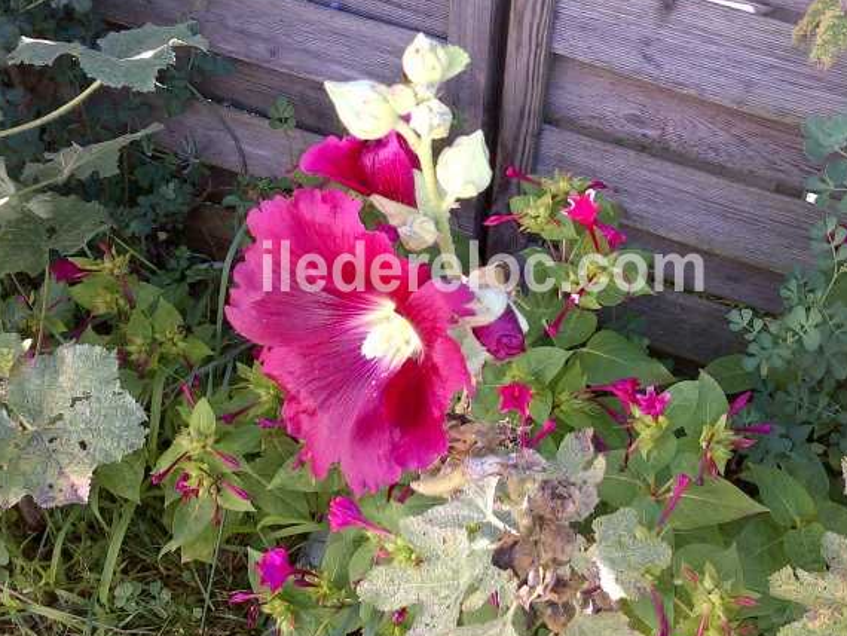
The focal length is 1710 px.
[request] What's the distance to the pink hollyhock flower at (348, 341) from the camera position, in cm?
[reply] It's about 64.5 cm away.
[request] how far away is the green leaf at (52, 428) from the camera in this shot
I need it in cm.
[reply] It's 78.8 cm away.
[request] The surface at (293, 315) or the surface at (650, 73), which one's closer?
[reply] The surface at (293, 315) is closest.
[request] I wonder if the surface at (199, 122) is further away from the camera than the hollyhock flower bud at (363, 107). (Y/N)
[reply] Y
